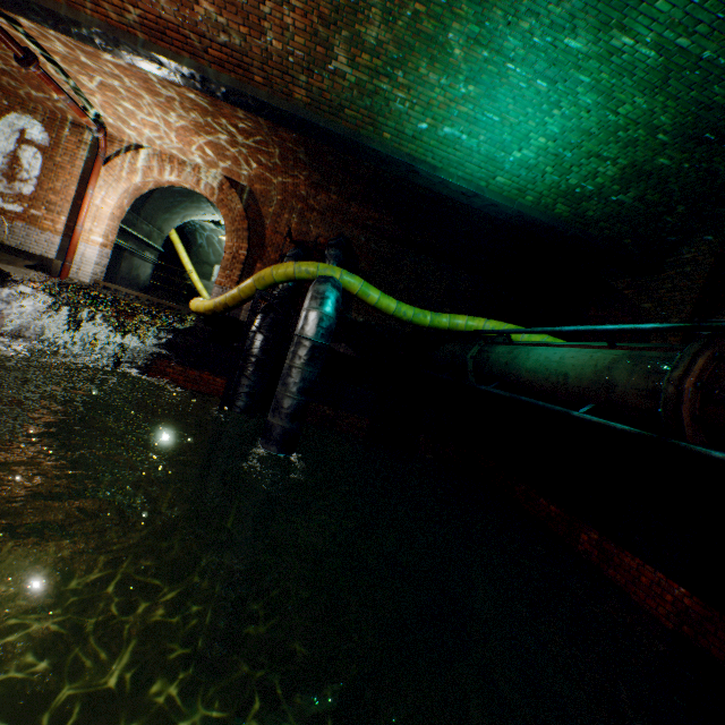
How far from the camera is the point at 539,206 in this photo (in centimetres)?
675

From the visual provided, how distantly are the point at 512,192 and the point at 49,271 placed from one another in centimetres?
1129

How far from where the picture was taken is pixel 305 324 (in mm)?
6031

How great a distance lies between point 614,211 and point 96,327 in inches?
431

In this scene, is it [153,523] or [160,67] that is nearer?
[160,67]

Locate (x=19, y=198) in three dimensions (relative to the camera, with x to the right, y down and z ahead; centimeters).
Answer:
(-922, -440, 975)

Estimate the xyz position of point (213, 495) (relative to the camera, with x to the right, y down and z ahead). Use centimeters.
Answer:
(-324, 289, 788)

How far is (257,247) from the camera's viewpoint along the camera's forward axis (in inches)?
424

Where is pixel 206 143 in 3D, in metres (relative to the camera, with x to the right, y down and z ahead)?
(-3.96, -5.57, 9.21)

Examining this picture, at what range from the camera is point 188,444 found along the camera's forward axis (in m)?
8.71

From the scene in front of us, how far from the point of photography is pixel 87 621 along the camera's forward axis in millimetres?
6336

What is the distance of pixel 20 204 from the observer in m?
9.76

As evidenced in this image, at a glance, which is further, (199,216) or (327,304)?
(199,216)

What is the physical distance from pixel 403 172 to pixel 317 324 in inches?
133

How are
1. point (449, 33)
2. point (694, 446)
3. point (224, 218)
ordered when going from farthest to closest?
1. point (224, 218)
2. point (449, 33)
3. point (694, 446)

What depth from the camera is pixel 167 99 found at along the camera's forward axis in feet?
25.6

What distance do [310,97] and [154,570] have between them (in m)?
9.51

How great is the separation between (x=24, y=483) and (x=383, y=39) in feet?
36.0

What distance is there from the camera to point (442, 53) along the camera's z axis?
15.1 ft

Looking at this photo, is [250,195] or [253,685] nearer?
[253,685]

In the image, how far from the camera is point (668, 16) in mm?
3369

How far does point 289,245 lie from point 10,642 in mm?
9999

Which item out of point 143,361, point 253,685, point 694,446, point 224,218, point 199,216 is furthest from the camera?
point 199,216
